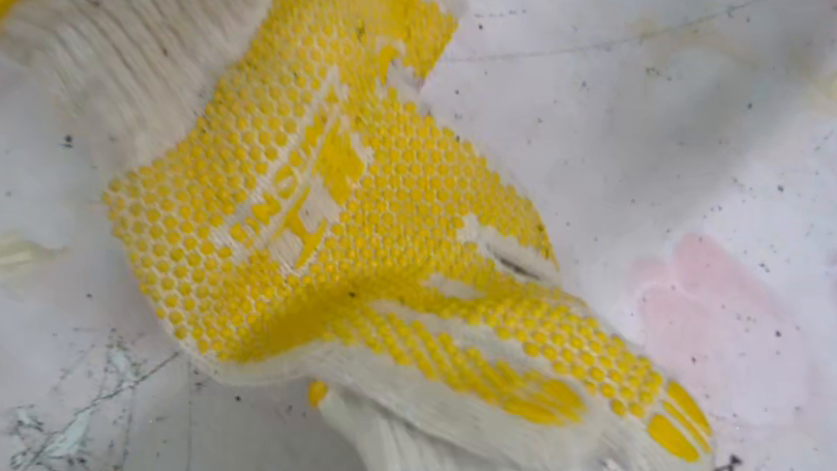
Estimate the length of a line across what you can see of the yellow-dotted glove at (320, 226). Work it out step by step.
True size ≈ 9.7 cm
Opposite edges: (176, 338), (448, 129)
Size in pixels = √((448 - 176)² + (338 - 129)²) = 343 px
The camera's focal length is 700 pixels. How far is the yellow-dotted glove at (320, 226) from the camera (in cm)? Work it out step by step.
Distance from the camera = focal length · true size / size in pixels = 700 · 9.7 / 343 = 19.8 cm
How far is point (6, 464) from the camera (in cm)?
20.8
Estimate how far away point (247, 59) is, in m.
0.184
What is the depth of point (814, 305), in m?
0.242
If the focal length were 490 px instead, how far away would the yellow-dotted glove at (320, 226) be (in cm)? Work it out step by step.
Distance from the camera = focal length · true size / size in pixels = 490 · 9.7 / 343 = 13.9 cm
